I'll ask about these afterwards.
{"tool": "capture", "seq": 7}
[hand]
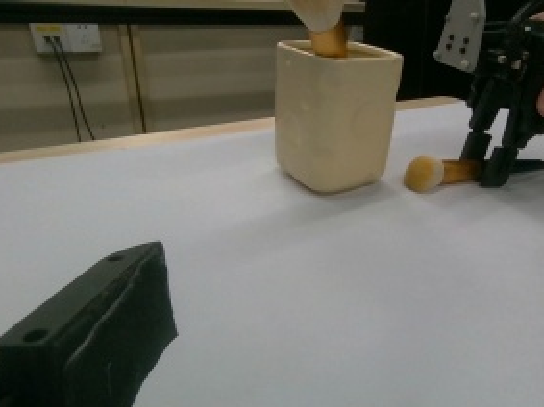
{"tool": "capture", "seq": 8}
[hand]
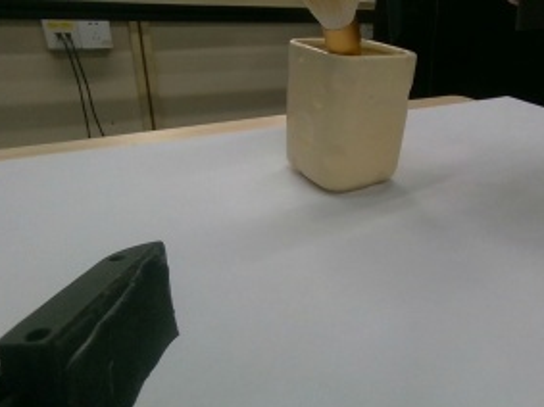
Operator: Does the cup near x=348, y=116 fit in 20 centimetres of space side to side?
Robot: yep
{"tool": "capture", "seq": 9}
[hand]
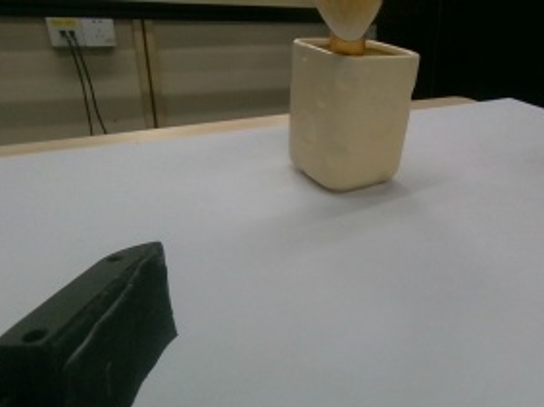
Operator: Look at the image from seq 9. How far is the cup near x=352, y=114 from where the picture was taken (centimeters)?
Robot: 31.1
